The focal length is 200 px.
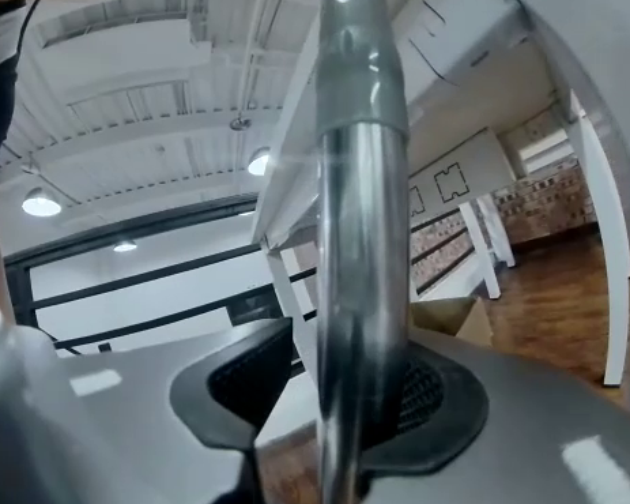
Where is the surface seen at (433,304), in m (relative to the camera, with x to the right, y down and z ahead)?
(0.450, 0.212, 0.719)

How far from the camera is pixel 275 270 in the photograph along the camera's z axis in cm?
66.2

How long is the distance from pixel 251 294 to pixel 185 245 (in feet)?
1.119

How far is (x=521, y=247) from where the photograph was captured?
1.240 meters

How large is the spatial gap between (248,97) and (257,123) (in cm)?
38.9

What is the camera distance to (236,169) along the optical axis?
419.5 centimetres

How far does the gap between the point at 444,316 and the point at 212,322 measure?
2.943 ft

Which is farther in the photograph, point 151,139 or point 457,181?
point 151,139

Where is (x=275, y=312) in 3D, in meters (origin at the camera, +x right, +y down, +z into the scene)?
(-0.167, 0.257, 0.866)

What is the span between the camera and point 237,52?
1.392 m

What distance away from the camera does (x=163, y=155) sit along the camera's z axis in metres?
2.829

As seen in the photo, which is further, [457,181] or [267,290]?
[267,290]

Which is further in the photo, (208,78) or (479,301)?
(208,78)

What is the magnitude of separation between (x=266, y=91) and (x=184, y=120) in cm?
117.6

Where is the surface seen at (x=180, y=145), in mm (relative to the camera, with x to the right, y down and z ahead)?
(-2213, -1648, 2750)

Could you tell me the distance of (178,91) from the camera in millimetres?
1799

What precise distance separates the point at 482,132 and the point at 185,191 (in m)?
4.745

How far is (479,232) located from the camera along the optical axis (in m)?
0.951

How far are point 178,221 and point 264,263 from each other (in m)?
0.392

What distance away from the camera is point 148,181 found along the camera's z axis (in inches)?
131.36

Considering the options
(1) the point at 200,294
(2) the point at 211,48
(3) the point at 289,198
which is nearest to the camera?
(3) the point at 289,198

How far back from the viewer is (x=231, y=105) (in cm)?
234.8

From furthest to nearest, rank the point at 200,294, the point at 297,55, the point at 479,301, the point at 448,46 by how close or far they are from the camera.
the point at 297,55
the point at 200,294
the point at 479,301
the point at 448,46
